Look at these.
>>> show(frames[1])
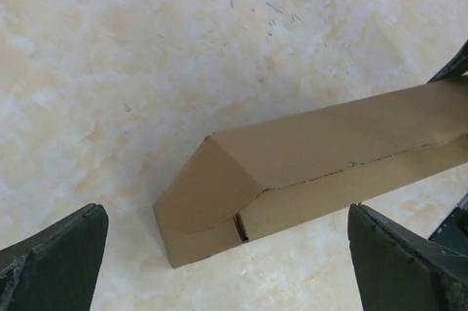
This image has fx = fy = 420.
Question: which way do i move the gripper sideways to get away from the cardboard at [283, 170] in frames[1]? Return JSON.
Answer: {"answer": "left"}

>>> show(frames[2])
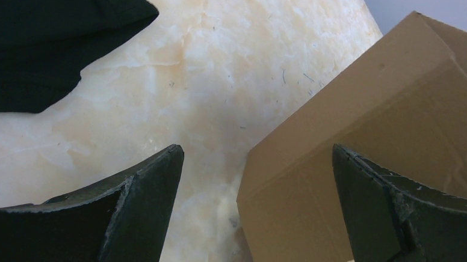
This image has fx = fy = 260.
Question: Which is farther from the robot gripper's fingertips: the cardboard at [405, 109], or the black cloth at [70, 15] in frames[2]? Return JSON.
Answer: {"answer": "black cloth"}

